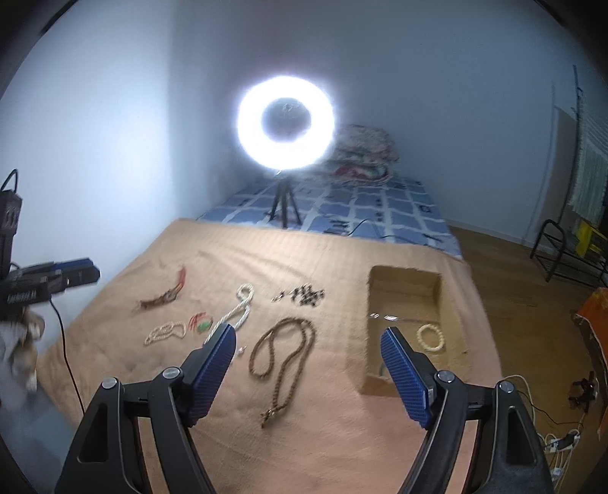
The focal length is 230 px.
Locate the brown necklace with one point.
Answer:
(298,352)

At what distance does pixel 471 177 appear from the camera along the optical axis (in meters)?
1.338

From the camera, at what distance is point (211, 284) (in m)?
0.515

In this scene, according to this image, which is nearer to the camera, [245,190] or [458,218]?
[245,190]

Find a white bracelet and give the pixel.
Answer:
(430, 337)

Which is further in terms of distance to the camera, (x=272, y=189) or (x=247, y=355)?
(x=272, y=189)

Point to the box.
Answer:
(405, 283)

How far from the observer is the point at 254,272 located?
552 mm

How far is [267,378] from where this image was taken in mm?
332

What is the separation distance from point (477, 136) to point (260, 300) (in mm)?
1778

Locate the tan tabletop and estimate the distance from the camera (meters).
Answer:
(304, 266), 0.572 meters

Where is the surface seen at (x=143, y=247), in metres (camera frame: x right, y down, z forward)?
(-0.539, -0.056, 0.637)

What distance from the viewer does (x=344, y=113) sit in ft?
4.439

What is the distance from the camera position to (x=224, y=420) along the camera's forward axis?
26.7cm

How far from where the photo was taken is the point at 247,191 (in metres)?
1.129

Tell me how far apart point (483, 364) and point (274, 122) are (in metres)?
0.799

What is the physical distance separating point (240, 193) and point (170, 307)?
800mm

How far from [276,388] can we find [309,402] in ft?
0.178

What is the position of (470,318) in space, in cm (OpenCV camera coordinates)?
(36.9, 12.2, 42.2)

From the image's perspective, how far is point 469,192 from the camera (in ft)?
4.603

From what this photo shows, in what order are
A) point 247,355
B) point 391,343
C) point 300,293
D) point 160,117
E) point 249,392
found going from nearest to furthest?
point 391,343 → point 249,392 → point 247,355 → point 300,293 → point 160,117
